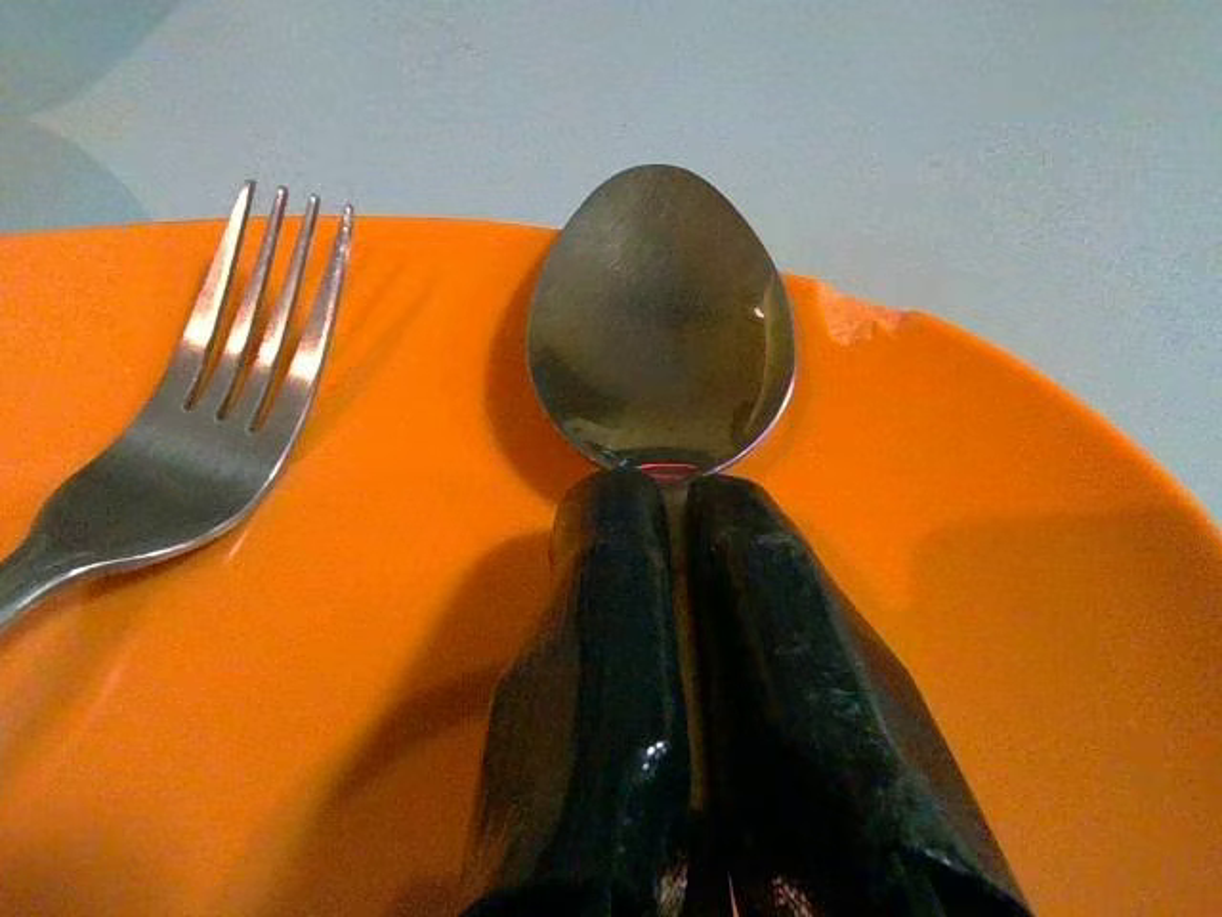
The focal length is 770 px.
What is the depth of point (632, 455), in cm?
11.0
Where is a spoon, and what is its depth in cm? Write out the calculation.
Location: (661, 316)
Opposite edges: (560, 231), (762, 434)
Size in pixels = √((762 - 560)² + (434 - 231)²) = 286 px
Real size ≈ 4.5 cm
Depth = focal length · real size / size in pixels = 770 · 4.5 / 286 = 12.1 cm
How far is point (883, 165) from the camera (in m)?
0.162
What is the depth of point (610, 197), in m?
0.122
